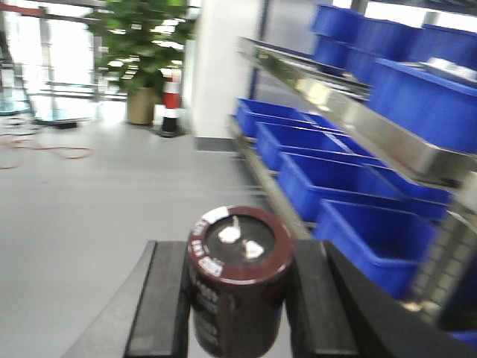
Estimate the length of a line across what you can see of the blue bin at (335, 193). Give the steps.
Physical size ≈ 50.5 cm
Opposite edges: (279, 184), (398, 203)
Size in pixels = √((398 - 279)² + (203 - 184)²) = 121 px
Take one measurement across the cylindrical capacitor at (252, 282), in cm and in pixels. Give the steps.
Physical size ≈ 2.7 cm
Opposite edges: (192, 282), (286, 282)
Size in pixels = 286 - 192 = 94 px
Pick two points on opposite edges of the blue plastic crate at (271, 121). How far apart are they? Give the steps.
Physical size ≈ 45.9 cm
Opposite edges: (235, 115), (309, 128)
Size in pixels = √((309 - 235)² + (128 - 115)²) = 75 px
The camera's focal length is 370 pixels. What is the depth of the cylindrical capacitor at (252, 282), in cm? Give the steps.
Depth = focal length × physical size / size in pixels = 370 × 2.7 / 94 = 10.6 cm
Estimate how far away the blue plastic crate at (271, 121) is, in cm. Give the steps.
Depth = focal length × physical size / size in pixels = 370 × 45.9 / 75 = 226.4 cm
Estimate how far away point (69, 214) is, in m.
1.86
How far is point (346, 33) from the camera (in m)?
2.02
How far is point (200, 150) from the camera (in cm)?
270.3
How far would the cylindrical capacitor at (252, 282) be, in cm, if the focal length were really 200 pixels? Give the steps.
Depth = focal length × physical size / size in pixels = 200 × 2.7 / 94 = 5.7 cm
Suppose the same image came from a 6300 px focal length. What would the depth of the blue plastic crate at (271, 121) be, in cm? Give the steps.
Depth = focal length × physical size / size in pixels = 6300 × 45.9 / 75 = 3855.6 cm
